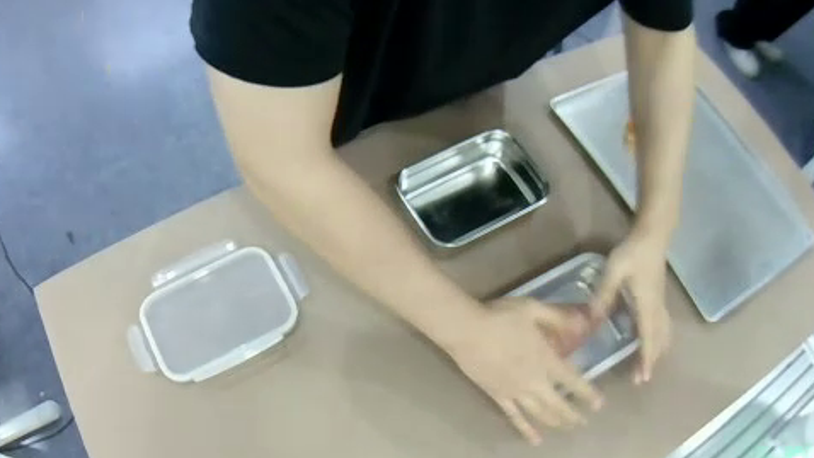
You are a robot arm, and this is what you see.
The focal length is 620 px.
Query: Teleop here, how wide is the lid so I can set the jaws? Give it in millimeters.
Result: 210 mm
